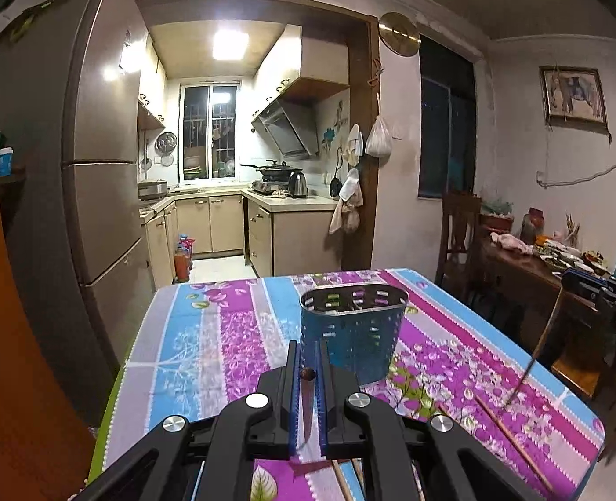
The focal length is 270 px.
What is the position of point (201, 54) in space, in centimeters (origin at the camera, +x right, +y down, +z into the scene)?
(-109.5, -208.7, 212.5)

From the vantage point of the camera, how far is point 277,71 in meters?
1.930

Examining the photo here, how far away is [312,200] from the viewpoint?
1965mm

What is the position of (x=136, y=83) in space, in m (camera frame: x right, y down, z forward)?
(-0.745, -0.764, 0.846)

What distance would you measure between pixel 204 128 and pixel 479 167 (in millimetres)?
3191

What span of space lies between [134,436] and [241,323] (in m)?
0.317

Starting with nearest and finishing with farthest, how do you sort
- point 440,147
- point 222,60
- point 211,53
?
1. point 440,147
2. point 211,53
3. point 222,60

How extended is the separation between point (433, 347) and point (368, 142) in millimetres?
1300

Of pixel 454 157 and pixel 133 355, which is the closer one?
pixel 133 355

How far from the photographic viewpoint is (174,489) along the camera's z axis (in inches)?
1.56

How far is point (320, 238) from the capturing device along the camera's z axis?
1878 millimetres

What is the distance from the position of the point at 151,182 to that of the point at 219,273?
1248mm

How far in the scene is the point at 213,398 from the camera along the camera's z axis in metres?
0.330

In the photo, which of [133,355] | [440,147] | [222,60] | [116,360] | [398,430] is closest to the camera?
[398,430]

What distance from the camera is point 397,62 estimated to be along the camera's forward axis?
4.574 feet

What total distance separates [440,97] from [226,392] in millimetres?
2274

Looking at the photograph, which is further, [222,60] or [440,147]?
[222,60]

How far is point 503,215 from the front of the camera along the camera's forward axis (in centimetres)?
177.5

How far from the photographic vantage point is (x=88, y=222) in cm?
59.2

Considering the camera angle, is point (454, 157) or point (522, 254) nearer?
point (522, 254)

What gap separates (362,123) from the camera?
1.565m

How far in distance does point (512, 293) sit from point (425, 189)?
1.047 meters

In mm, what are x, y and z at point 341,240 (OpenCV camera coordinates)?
(242, -71, 1944)
